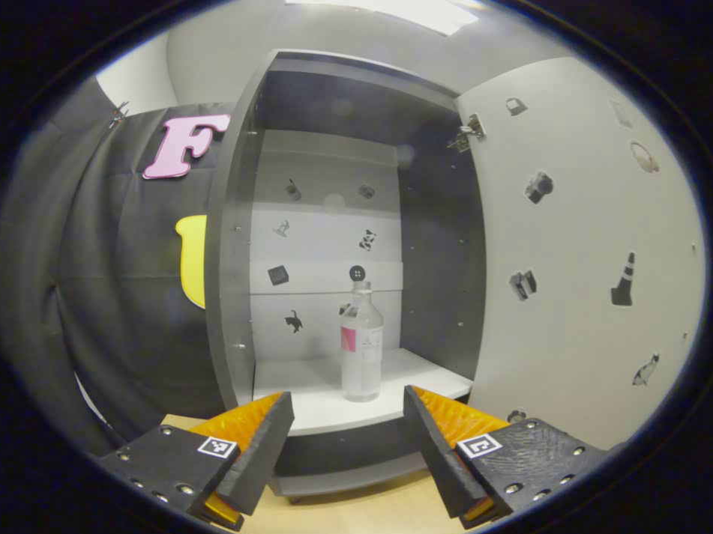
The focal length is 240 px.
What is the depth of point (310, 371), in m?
0.14
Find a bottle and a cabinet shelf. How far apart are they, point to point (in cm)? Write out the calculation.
Bottle: pixel (361, 349), depth ≈ 9.6 cm
Cabinet shelf: pixel (319, 397), depth ≈ 10.6 cm
Offset in the image plane ≈ 4.0 cm
Depth offset = 10.6 - 9.6 = 1.0 cm
Straight-line distance = √(offset in the image plane² + depth offset²) = √(4.0² + 1.0²) = 4.1 cm
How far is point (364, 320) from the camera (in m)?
0.10
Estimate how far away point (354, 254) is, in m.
0.17
